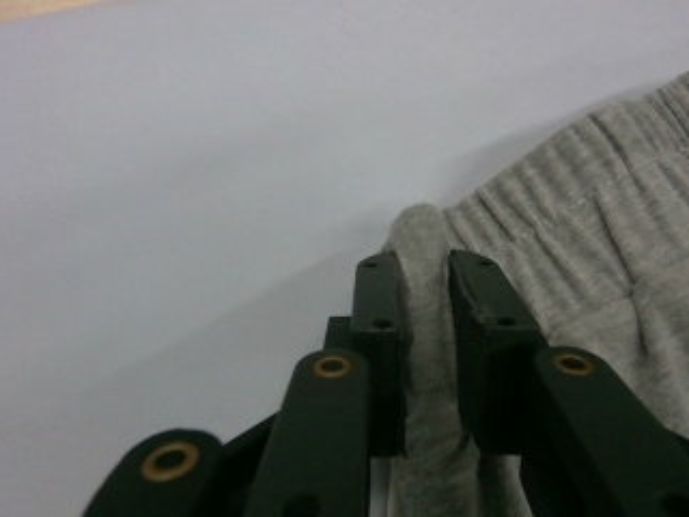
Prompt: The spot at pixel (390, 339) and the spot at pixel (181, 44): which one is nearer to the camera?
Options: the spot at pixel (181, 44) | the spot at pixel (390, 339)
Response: the spot at pixel (390, 339)

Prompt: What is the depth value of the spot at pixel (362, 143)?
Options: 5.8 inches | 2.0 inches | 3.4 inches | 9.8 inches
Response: 5.8 inches

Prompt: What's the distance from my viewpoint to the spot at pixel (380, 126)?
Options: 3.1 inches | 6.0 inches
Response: 6.0 inches

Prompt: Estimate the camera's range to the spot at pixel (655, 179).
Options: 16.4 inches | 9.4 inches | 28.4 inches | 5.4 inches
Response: 5.4 inches

